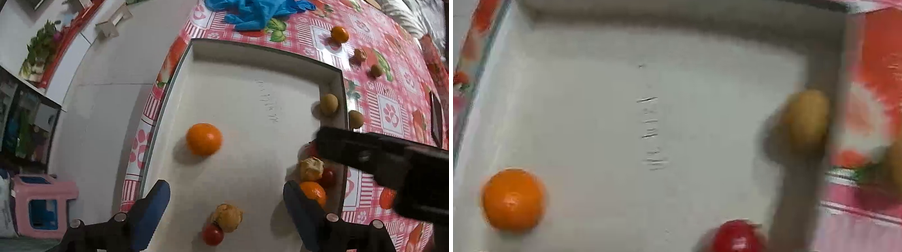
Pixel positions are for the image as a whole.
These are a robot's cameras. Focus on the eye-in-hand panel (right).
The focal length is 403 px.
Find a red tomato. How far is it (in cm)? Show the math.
Location: (736, 246)
Opposite edges: (707, 250), (765, 246)
Size in the image = √((765 − 707)² + (250 − 246)²) = 58 px
Real size ≈ 2.4 cm
Distance from the camera = focal length × real size ÷ size in the image = 403 × 2.4 ÷ 58 = 16.7 cm
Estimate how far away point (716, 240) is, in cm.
16.5
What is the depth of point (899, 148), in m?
0.14
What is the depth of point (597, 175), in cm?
21.8
